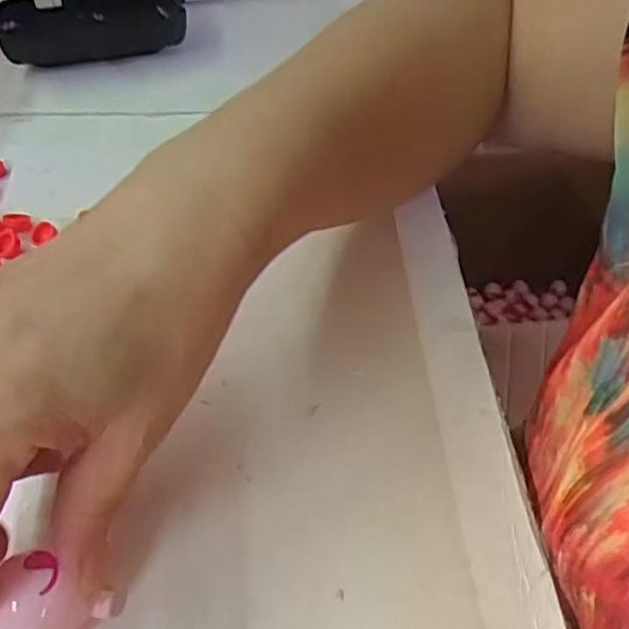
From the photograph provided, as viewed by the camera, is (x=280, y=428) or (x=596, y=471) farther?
(x=280, y=428)

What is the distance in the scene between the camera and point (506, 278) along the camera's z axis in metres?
1.328

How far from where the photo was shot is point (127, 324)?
173mm

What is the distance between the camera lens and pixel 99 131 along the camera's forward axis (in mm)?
373

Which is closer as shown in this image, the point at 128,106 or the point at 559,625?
the point at 559,625

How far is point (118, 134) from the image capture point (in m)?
0.375

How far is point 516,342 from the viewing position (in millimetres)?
869

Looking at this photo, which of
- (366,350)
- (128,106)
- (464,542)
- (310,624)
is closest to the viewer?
(310,624)

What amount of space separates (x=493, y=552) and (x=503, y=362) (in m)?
0.672

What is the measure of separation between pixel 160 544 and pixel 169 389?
7.0 cm

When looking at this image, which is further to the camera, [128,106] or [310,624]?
[128,106]

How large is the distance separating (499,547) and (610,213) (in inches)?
5.59

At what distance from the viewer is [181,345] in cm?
18.1

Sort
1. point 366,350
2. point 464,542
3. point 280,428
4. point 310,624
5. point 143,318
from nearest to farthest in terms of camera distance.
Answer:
point 143,318, point 310,624, point 464,542, point 280,428, point 366,350

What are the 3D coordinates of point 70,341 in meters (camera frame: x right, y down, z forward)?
(-0.062, 0.007, 0.166)

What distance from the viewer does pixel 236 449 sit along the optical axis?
24.4 centimetres

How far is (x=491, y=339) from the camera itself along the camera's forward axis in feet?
2.832

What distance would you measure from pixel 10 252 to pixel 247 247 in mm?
158

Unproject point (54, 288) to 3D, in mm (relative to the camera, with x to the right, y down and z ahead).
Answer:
(-69, -7, 174)

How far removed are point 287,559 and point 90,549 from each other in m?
0.064

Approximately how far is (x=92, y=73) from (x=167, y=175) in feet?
0.808

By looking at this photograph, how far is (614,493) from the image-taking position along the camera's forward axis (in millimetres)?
206

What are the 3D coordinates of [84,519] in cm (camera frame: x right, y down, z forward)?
(-6.8, 6.1, 19.1)
